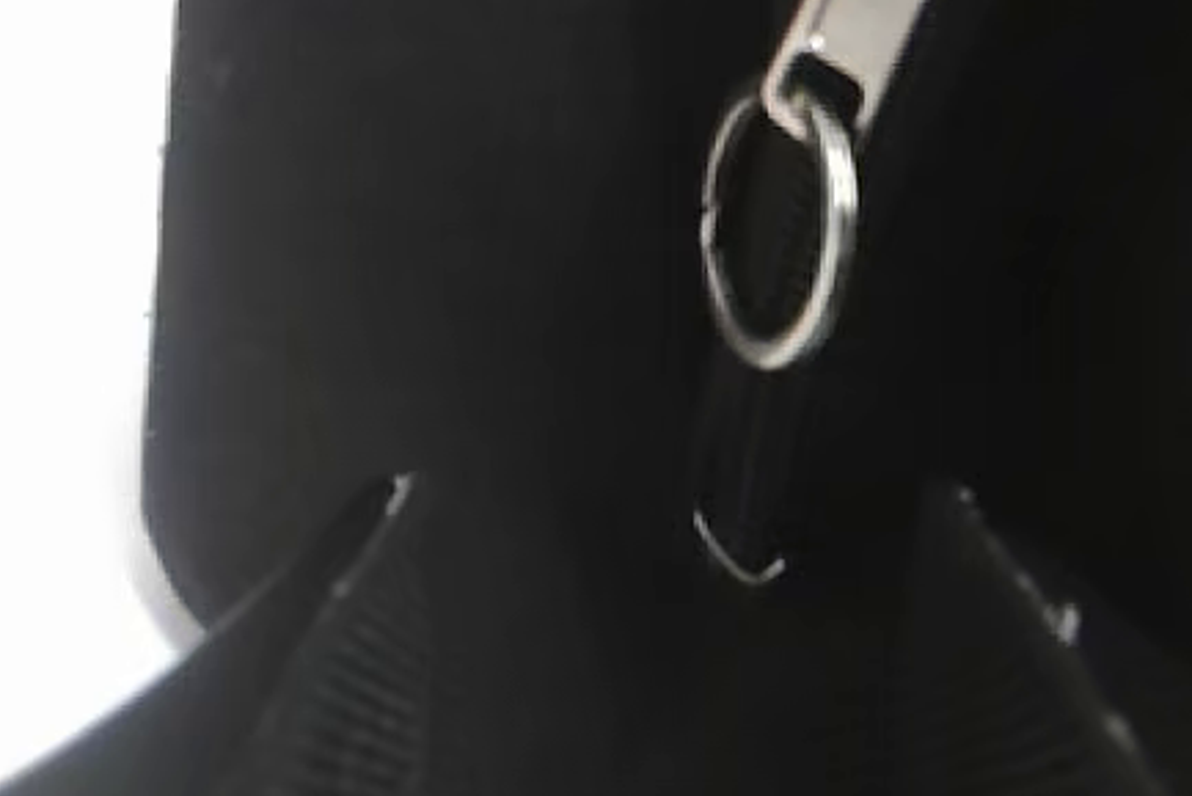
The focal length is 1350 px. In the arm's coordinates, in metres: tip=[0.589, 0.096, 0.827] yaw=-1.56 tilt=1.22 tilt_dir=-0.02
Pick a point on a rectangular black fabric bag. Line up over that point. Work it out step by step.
Rectangular black fabric bag: at (461, 86)
Where the gripper would land: (665, 679)
Error right in the picture ≈ -0.025 m
Error up in the picture ≈ 0.042 m
Picture right, in the arm's axes = (cos(yaw), sin(yaw)) = (cos(-1.56), sin(-1.56)) = (0.011, -1.000)
Picture up, in the arm's axes = (-sin(yaw), cos(yaw)) = (1.000, 0.011)
Move = error right · picture right + error up · picture up = -0.025 · (0.011, -1.000) + 0.042 · (1.000, 0.011) = (0.042, 0.025) m
Goal = tip + move = (0.589, 0.096) + (0.042, 0.025) = (0.631, 0.121) m
Length of the move = √(0.042² + 0.025²) = 0.049 m
Lined up to begin with (within 0.02 m)? 0.049 ≥ 0.02, so no
